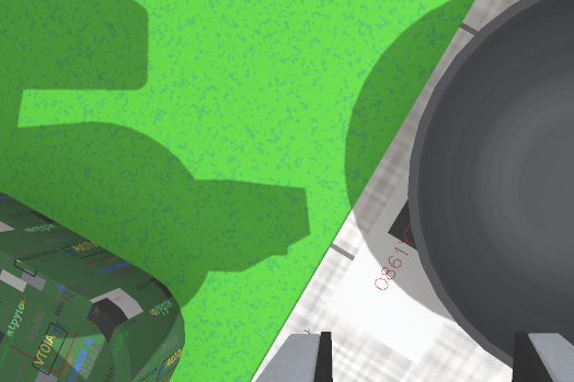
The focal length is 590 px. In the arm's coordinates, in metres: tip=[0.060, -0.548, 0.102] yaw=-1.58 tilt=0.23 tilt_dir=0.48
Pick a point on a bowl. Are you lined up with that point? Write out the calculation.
Bowl: pixel (573, 176)
Going straight down, the gripper lands at: (426, 259)
Gap right in the picture ≈ 0.054 m
Gap up in the picture ≈ 0.032 m
Picture right, in the arm's axes = (cos(yaw), sin(yaw)) = (cos(-1.58), sin(-1.58)) = (-0.009, -1.000)
Picture up, in the arm's axes = (-sin(yaw), cos(yaw)) = (1.000, -0.009)
Move = gap right · picture right + gap up · picture up = 0.054 · (-0.009, -1.000) + 0.032 · (1.000, -0.009) = (0.032, -0.054) m
New position = tip + move = (0.060, -0.548) + (0.032, -0.054) = (0.092, -0.602) m
Length of the move = √(0.032² + (-0.054)²) = 0.063 m
Lined up (within 0.02 m)? 0.063 ≥ 0.02, so no
